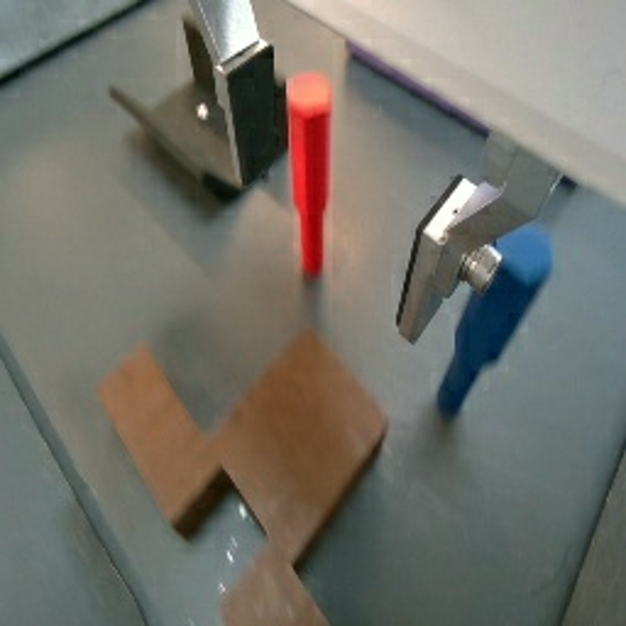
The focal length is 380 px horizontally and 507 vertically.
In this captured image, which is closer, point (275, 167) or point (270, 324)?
point (270, 324)

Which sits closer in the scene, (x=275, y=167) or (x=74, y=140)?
(x=275, y=167)

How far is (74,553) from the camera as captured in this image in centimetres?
18.0

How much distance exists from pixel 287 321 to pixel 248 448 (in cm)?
8.2

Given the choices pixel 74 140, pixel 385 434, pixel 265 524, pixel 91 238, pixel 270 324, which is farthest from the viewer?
pixel 74 140

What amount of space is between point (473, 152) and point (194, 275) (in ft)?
0.78

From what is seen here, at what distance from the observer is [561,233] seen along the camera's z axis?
0.28 metres

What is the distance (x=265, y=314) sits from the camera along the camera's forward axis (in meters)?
0.26

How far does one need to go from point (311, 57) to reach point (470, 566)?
35.8 cm

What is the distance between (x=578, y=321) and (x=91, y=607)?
299 mm

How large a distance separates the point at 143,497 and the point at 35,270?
16.2 cm

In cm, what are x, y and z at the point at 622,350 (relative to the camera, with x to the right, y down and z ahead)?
(19.8, 1.8, 23.6)

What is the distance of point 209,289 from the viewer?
0.26m

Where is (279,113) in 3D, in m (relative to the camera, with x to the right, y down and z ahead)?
(-0.021, -0.118, 0.301)

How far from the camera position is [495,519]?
19.7cm

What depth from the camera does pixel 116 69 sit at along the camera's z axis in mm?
385

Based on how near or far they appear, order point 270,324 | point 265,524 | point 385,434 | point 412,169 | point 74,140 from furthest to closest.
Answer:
1. point 74,140
2. point 412,169
3. point 270,324
4. point 385,434
5. point 265,524

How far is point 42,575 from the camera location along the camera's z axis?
168mm

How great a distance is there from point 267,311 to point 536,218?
0.21m

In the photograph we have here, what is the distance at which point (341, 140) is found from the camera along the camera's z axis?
0.33m

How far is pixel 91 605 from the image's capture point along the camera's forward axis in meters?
0.17

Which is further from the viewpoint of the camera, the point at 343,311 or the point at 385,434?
the point at 343,311

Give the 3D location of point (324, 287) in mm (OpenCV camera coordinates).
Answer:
(12, -13, 263)
